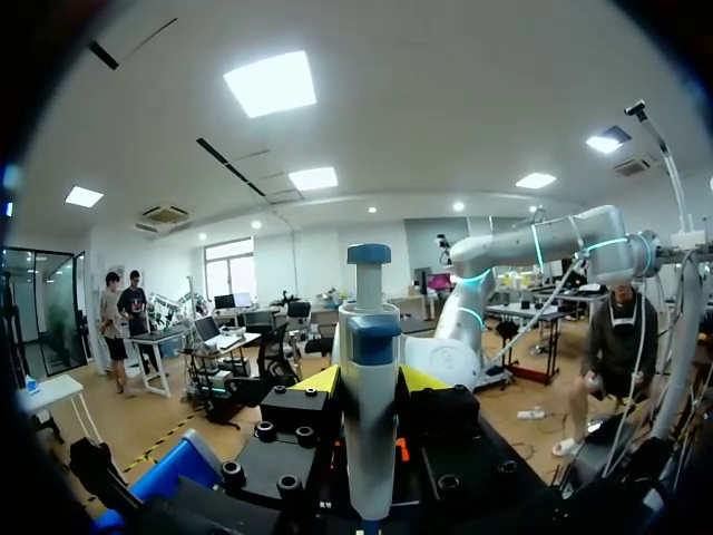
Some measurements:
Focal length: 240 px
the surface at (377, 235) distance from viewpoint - 5.445 m.
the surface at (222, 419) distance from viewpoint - 1.634 m.
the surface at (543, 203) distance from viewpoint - 4.152 m.
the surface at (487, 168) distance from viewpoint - 2.943 m.
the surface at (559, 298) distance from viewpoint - 2.453 m.
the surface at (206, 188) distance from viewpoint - 2.505 m.
